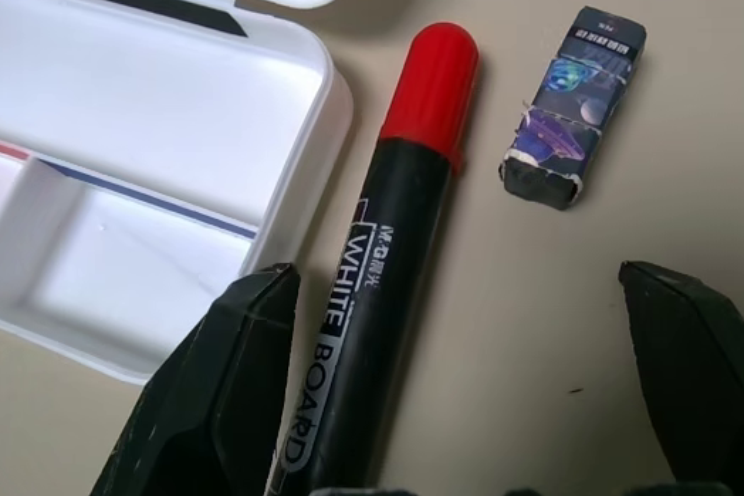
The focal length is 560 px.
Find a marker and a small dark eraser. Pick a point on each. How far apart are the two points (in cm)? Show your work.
Marker: pixel (330, 437), depth ≈ 10.8 cm
Small dark eraser: pixel (547, 159), depth ≈ 11.6 cm
Offset in the image plane ≈ 7.0 cm
Depth offset = 11.6 - 10.8 = 0.8 cm
Total distance = √(offset in the image plane² + depth offset²) = √(7.0² + 0.8²) = 7.0 cm
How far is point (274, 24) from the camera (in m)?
0.131
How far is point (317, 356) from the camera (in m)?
0.114
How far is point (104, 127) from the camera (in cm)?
14.3
